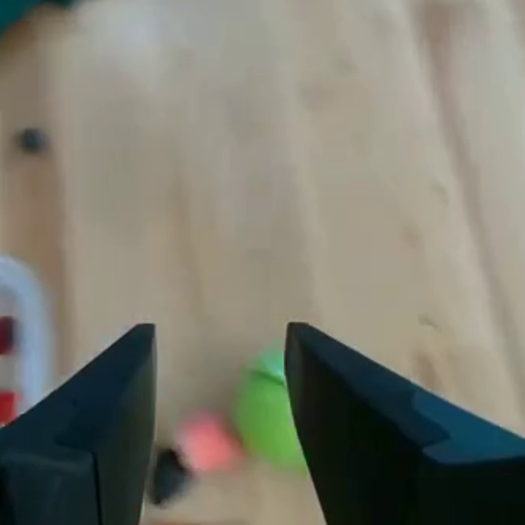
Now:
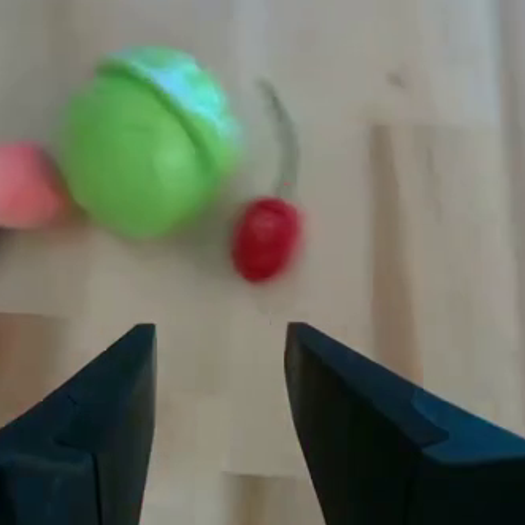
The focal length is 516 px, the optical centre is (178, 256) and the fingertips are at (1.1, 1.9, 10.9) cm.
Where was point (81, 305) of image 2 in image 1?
[257, 511]
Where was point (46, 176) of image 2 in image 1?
[226, 435]
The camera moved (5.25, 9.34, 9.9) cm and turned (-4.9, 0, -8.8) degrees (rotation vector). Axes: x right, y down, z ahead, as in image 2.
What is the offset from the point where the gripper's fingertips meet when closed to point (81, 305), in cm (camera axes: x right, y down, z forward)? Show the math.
Match in image 1: (257, 511)
Lens distortion: small
Corrected for the turn = (257, 511) rotated by (4.9, 0, 8.8) degrees = (219, 467)
Shift in y = 467 - 305 = 162 px
Pixels from centre = 467 - 256 = 211 px
Depth = (focal length * move down - pixels from centre * move ahead) / shift = (516 * 9.34 - 211 * 9.9) / 162 = (4819.44 - 2088.9) / 162 = 2730.54 / 162 = 16.9 cm
Right of the camera = (x - centre x) * depth / focal length = (81 - 178) * 16.9 / 516 = -3.2 cm
Down from the camera = (y - centre y) * depth / focal length = (305 - 256) * 16.9 / 516 = 1.6 cm
Offset = (right, down, depth) - fingertips = (-3.2, 1.6, 16.9) - (1.1, 1.9, 10.9) = (-4.3, -0.3, 6.0) cm
Is that point where the fingertips would close? no
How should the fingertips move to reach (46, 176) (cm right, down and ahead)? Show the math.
Match in image 1: (226, 435)
Lens distortion: small
Corrected for the turn = (226, 435) rotated by (4.9, 0, 8.8) degrees = (201, 392)
Shift in y = 392 - 176 = 216 px
Pixels from centre = 392 - 256 = 136 px
Depth = (focal length * move down - pixels from centre * move ahead) / shift = (516 * 9.34 - 136 * 9.9) / 216 = (4819.44 - 1346.4) / 216 = 3473.04 / 216 = 16.1 cm
Right of the camera = (x - centre x) * depth / focal length = (46 - 178) * 16.1 / 516 = -4.1 cm
Down from the camera = (y - centre y) * depth / focal length = (176 - 256) * 16.1 / 516 = -2.5 cm
Offset = (right, down, depth) - fingertips = (-4.1, -2.5, 16.1) - (1.1, 1.9, 10.9) = (-5.2, -4.4, 5.2) cm
Is that point where the fingertips would close? no
